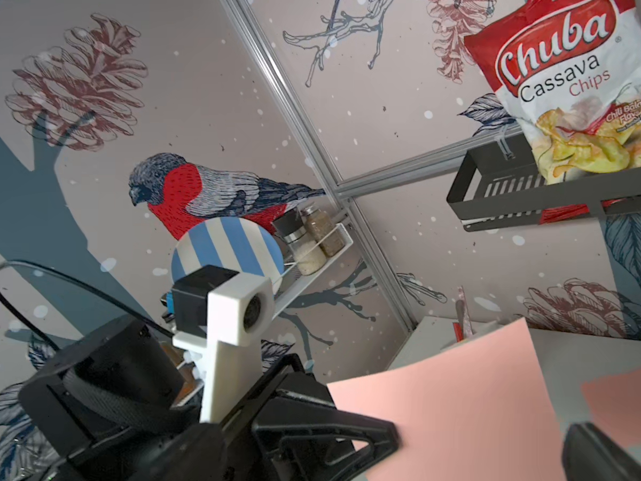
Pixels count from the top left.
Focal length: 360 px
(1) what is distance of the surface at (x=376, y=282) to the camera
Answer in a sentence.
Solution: The surface at (x=376, y=282) sits 996 millimeters from the camera.
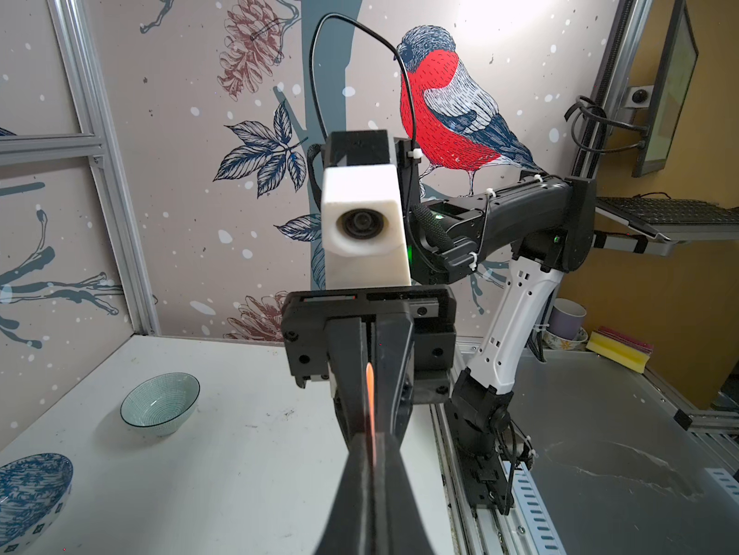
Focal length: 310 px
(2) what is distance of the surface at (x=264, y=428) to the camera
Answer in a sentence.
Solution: The surface at (x=264, y=428) sits 579 millimeters from the camera.
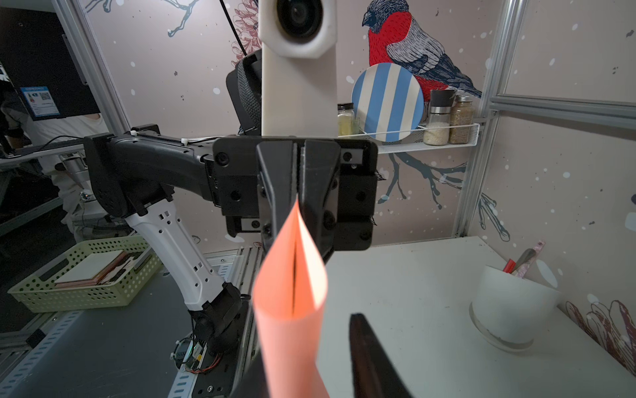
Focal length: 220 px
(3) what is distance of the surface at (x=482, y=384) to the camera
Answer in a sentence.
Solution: The surface at (x=482, y=384) sits 413 millimeters from the camera.
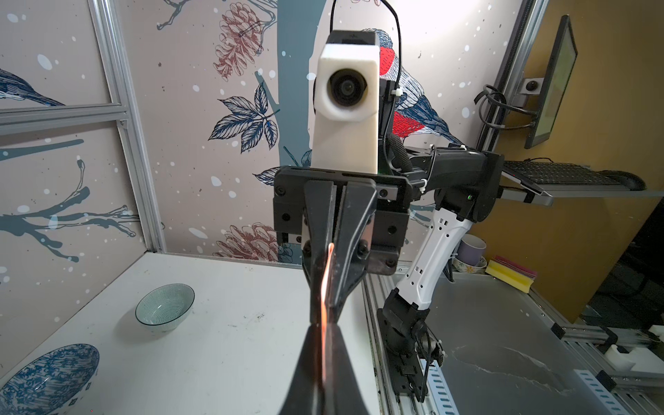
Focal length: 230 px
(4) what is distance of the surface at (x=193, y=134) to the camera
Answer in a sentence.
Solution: The surface at (x=193, y=134) sits 683 millimeters from the camera.
